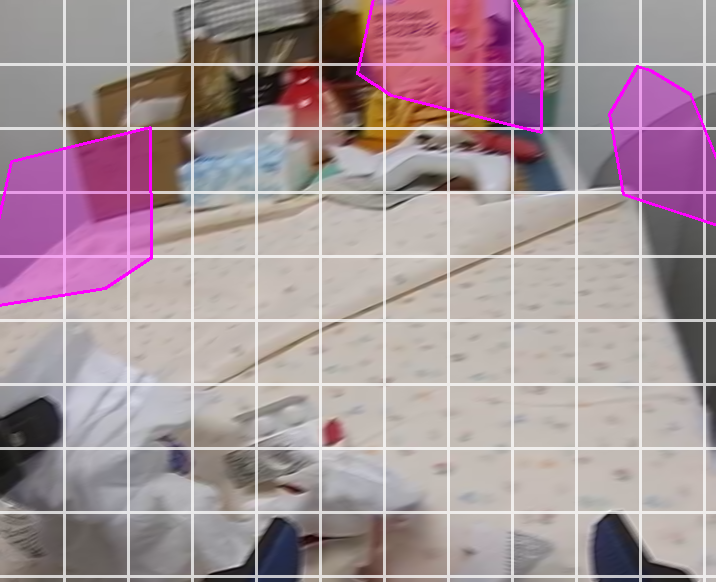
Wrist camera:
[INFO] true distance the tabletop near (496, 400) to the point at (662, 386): 10.6cm.
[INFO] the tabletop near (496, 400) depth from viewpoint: 26.8cm.
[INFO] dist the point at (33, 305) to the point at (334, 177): 36.6cm.
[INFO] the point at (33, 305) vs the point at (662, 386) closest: The point at (662, 386).
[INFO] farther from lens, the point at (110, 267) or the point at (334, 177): The point at (334, 177).
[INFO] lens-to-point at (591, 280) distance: 37.1cm.
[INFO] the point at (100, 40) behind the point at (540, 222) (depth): 55.0cm.
